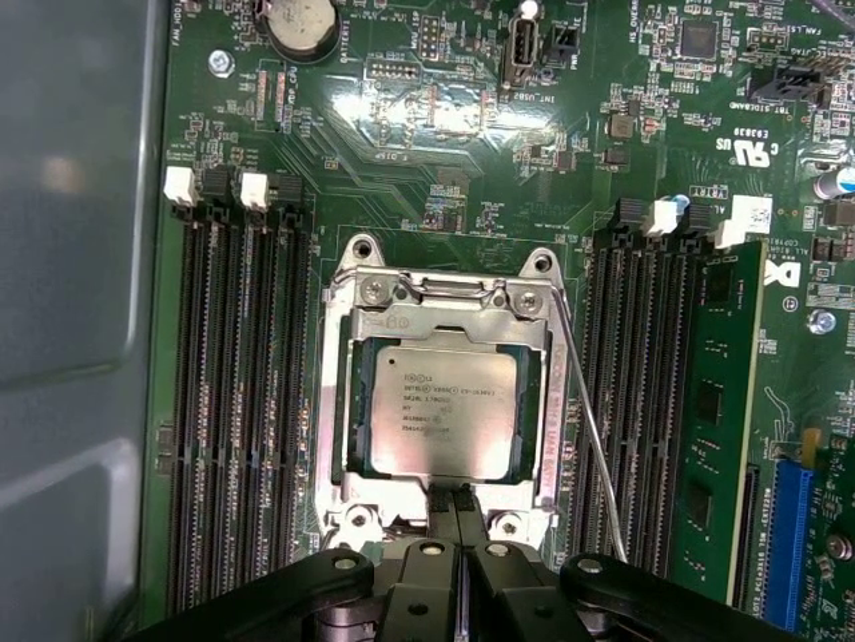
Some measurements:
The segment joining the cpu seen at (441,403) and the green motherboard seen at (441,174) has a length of 7.1 cm.
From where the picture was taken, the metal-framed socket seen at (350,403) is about 16.4 cm away.
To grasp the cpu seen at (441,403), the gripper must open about 4.4 cm.
